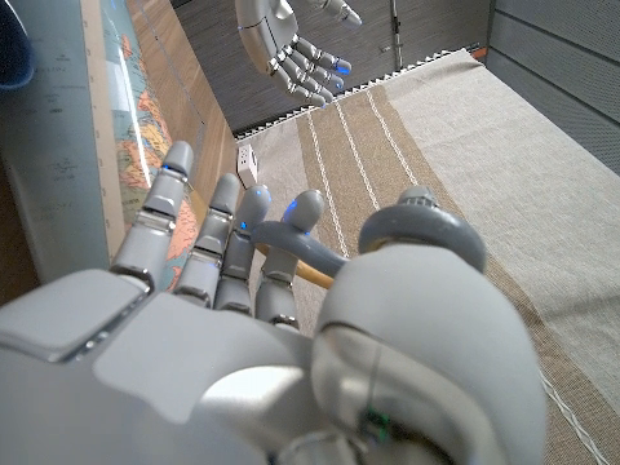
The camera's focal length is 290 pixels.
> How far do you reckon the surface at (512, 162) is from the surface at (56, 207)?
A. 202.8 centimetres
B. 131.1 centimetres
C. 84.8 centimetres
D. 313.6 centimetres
C. 84.8 centimetres
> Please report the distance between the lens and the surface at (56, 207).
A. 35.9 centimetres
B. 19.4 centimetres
B. 19.4 centimetres
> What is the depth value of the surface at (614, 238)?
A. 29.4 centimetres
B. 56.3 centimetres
B. 56.3 centimetres
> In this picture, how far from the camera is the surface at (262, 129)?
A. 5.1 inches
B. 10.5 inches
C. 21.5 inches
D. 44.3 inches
D. 44.3 inches
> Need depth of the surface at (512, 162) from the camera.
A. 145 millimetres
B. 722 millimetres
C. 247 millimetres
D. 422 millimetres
B. 722 millimetres
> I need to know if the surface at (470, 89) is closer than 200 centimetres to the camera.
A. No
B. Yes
B. Yes
